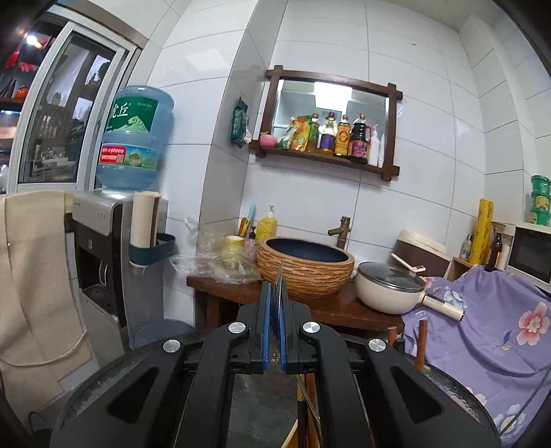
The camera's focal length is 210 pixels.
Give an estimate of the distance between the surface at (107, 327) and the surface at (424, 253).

1334 millimeters

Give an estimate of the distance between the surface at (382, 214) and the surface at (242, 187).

744 millimeters

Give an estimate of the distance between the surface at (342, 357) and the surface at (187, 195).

784 millimeters

